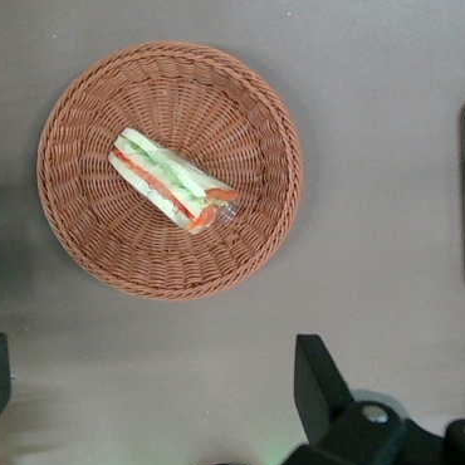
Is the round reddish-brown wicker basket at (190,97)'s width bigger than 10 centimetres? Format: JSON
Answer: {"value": true}
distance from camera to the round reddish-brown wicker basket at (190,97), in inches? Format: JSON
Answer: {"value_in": 21.9}
